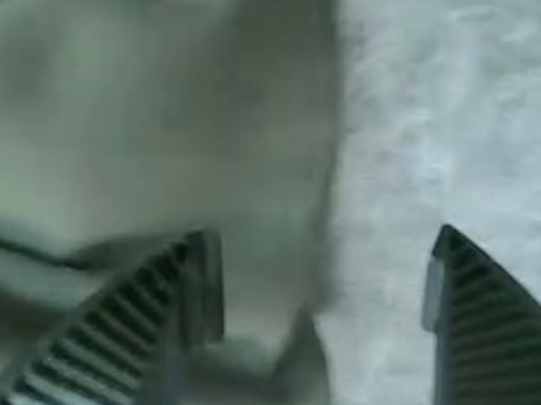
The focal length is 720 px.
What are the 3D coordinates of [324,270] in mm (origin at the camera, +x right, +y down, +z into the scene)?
(16, 19, 210)

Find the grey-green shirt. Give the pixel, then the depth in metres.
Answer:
[42,35], 0.125 metres

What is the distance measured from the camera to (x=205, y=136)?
0.14 m

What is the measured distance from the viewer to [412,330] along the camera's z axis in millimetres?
220

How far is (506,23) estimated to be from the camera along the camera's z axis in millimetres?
178

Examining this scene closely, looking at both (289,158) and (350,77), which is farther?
(350,77)

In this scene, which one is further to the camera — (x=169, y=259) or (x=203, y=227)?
(x=203, y=227)

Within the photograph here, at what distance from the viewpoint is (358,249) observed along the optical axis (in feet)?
0.68

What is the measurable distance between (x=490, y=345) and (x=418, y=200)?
101 millimetres

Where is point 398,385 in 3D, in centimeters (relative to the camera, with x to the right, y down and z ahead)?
(3.9, 5.6, 22.9)

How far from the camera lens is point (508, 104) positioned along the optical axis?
0.616 feet

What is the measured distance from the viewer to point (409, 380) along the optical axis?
0.23 m

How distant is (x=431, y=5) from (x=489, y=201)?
0.06 metres

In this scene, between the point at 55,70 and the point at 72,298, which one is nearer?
the point at 55,70

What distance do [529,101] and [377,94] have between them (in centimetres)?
4.0

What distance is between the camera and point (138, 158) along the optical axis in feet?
0.45

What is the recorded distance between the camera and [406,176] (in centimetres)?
19.6

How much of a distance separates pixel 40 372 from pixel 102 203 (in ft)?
0.16
